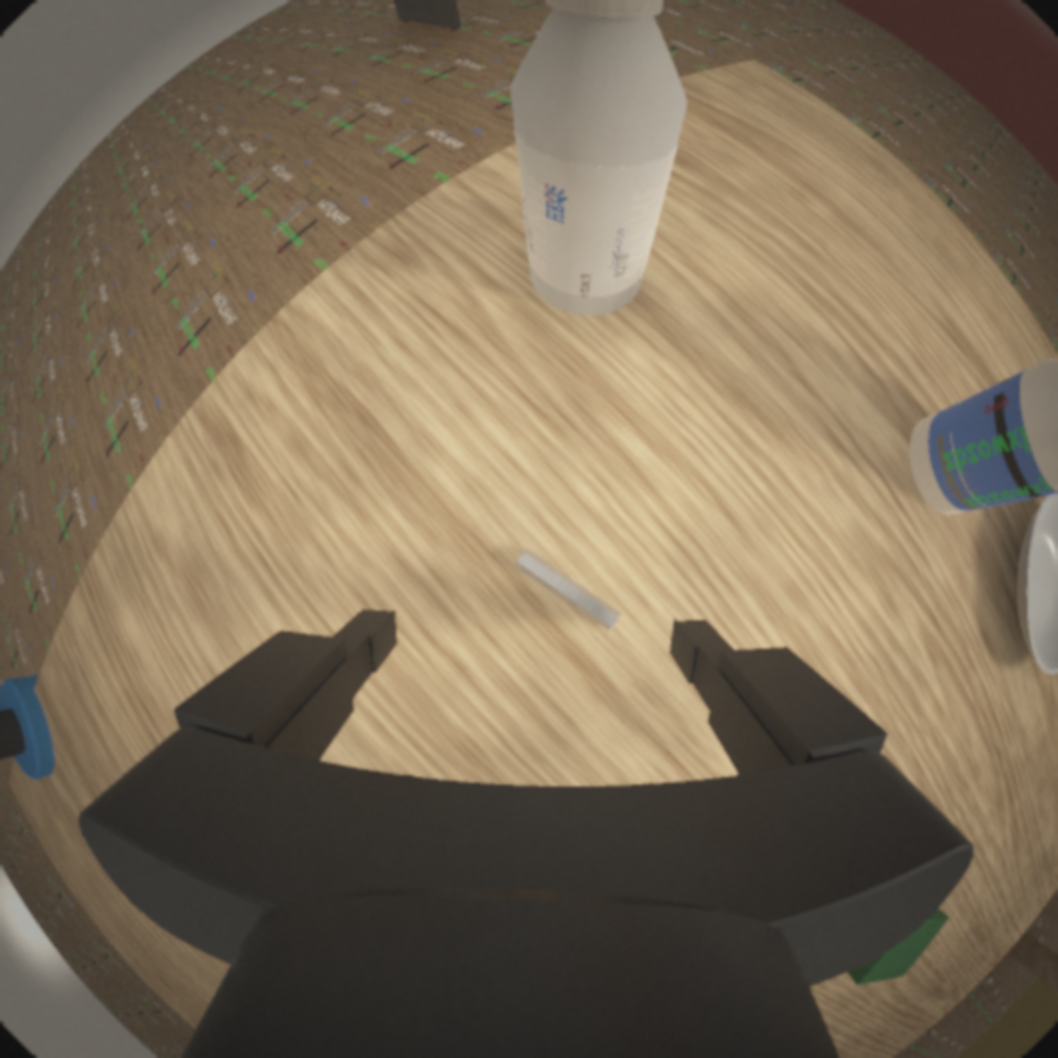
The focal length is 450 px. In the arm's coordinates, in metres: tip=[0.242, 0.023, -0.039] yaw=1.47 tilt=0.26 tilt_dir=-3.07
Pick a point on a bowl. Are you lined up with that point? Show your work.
Bowl: at (1034, 577)
Spot straight below the gripper: (537, 624)
Error right in the picture ≈ 0.318 m
Error up in the picture ≈ 0.016 m
Picture right, in the arm's axes = (cos(yaw), sin(yaw)) = (cos(1.47), sin(1.47)) = (0.101, 0.995)
Picture up, in the arm's axes = (-sin(yaw), cos(yaw)) = (-0.995, 0.101)
Move = error right * picture right + error up * picture up = 0.318 * (0.101, 0.995) + 0.016 * (-0.995, 0.101) = (0.016, 0.318) m
New position = tip + move = (0.242, 0.023) + (0.016, 0.318) = (0.258, 0.341) m
Distance to move = sqrt(0.016^2 + 0.318^2) = 0.318 m
Lined up (within 0.02 m)? 0.318 >= 0.02, so no
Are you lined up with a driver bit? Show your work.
Driver bit: at (567, 590)
Spot straight below the gripper: (537, 624)
Error right in the picture ≈ 0.012 m
Error up in the picture ≈ 0.014 m
Picture right, in the arm's axes = (cos(yaw), sin(yaw)) = (cos(1.47), sin(1.47)) = (0.101, 0.995)
Picture up, in the arm's axes = (-sin(yaw), cos(yaw)) = (-0.995, 0.101)
Move = error right * picture right + error up * picture up = 0.012 * (0.101, 0.995) + 0.014 * (-0.995, 0.101) = (-0.013, 0.013) m
New position = tip + move = (0.242, 0.023) + (-0.013, 0.013) = (0.229, 0.036) m
Distance to move = sqrt((-0.013)^2 + 0.013^2) = 0.018 m
Lined up (within 0.02 m)? 0.018 < 0.02, so yes
